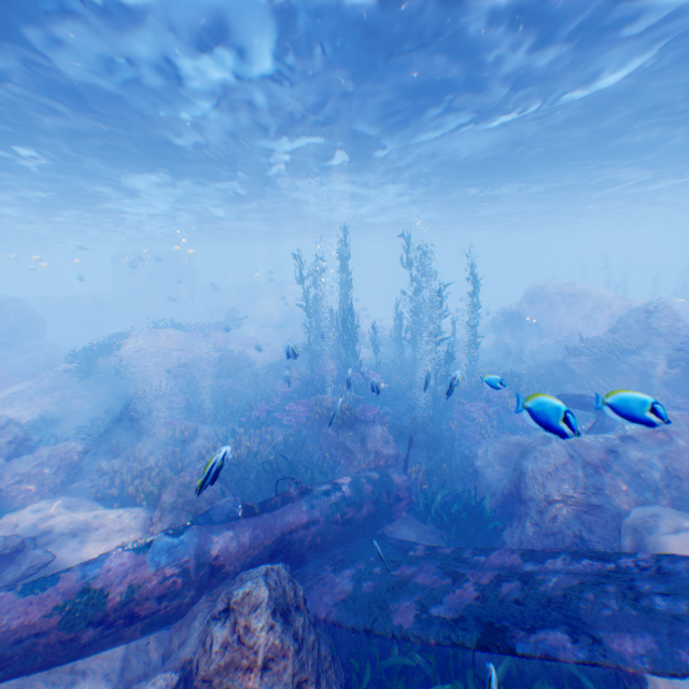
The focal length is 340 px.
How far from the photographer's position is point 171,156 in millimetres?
17703

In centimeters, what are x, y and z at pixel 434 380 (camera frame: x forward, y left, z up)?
(1502, -392, -157)

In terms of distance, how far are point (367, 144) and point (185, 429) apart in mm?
15560

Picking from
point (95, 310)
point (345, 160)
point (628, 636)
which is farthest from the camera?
point (95, 310)

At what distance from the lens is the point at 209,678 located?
4.04m

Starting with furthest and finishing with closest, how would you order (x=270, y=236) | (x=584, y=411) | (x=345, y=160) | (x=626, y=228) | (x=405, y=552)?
(x=626, y=228) > (x=270, y=236) > (x=345, y=160) > (x=584, y=411) > (x=405, y=552)

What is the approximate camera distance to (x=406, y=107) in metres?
13.6

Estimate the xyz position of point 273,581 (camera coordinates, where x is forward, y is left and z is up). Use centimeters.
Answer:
(439, 90, -302)

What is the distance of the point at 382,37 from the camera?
9.71 meters

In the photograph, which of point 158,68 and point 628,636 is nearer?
point 628,636

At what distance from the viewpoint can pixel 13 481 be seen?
9961 millimetres

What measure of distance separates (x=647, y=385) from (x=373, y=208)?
24456 mm

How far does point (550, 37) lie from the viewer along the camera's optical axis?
9.96 metres

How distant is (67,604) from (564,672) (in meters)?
7.22

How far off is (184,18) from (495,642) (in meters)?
14.0

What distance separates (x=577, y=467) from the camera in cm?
781

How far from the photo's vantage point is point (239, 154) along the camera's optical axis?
17.8m

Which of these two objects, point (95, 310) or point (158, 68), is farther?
point (95, 310)

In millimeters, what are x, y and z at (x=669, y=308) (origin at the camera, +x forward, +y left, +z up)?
(15430, -14538, 1615)

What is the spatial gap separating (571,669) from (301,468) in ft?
23.0

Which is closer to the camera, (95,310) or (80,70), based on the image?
(80,70)

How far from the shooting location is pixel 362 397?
15023 mm

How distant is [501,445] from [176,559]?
31.4 ft
